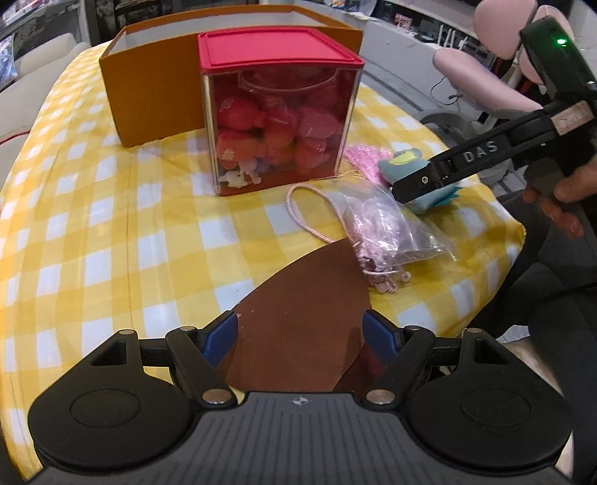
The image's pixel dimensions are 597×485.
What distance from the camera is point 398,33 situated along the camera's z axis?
126.7 centimetres

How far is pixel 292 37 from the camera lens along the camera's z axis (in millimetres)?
197

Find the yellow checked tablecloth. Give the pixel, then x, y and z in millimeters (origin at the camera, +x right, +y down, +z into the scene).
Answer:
(112, 223), at (-163, -23, 203)

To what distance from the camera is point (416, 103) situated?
1.25 m

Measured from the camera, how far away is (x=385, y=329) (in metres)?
0.11

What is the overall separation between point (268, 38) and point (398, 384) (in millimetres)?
256

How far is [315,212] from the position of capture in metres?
0.23

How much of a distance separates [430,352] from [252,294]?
12.4cm

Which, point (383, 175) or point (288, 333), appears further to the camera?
point (383, 175)

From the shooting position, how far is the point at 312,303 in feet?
0.60

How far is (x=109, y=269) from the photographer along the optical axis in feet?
0.59

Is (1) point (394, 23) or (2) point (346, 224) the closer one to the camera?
(2) point (346, 224)

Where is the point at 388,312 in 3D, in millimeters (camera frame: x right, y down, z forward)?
(63, 45, 189)

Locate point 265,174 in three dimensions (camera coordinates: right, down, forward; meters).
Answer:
(-0.028, -0.063, 0.228)

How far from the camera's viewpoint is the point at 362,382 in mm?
158

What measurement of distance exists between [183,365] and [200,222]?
0.16m

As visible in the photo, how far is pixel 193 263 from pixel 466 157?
19.5 centimetres

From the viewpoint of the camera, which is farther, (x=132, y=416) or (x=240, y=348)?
(x=240, y=348)
